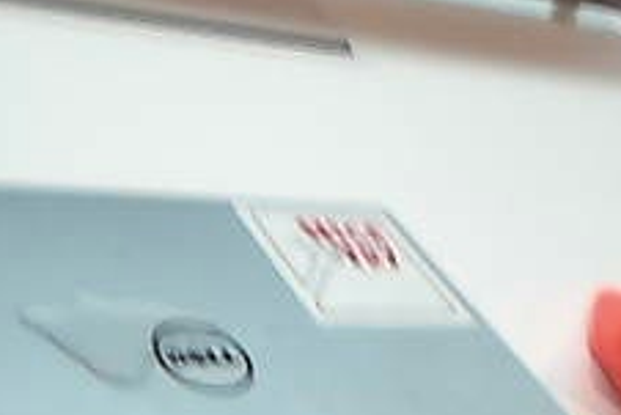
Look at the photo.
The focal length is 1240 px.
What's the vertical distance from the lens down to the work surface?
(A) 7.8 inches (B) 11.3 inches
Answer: (B)
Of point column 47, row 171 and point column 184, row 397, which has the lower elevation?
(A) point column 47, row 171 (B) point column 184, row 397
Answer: (A)
